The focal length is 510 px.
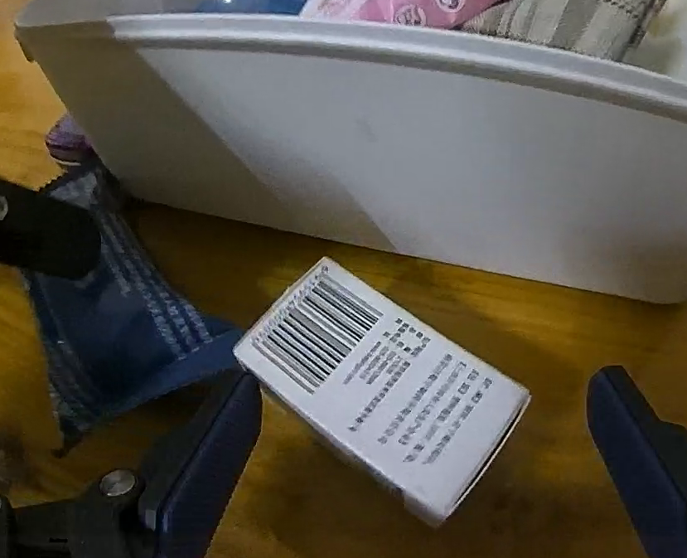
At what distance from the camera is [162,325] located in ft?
0.51

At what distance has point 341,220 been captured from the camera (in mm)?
170

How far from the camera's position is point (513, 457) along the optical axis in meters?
0.13

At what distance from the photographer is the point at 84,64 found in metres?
0.14

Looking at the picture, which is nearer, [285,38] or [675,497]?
[675,497]

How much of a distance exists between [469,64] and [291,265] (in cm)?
10.1

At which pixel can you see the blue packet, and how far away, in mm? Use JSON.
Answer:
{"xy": [120, 315], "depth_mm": 157}

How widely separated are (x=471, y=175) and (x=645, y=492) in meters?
0.09

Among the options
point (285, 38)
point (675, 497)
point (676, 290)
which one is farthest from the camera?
point (676, 290)

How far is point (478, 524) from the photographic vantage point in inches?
4.96

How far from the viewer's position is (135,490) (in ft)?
0.25

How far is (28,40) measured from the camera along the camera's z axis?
0.435ft

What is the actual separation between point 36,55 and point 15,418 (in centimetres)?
12.7

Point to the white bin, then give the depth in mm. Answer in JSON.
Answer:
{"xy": [419, 150], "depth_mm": 128}

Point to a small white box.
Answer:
(387, 390)

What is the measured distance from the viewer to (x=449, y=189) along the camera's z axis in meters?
0.14

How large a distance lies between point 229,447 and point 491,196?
9.2 centimetres

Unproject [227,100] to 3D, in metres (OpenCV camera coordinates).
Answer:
(-0.034, -0.048, 0.134)

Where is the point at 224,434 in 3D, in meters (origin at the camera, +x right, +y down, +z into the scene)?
(-0.024, 0.030, 0.095)

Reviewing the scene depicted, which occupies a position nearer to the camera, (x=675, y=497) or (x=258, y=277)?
(x=675, y=497)
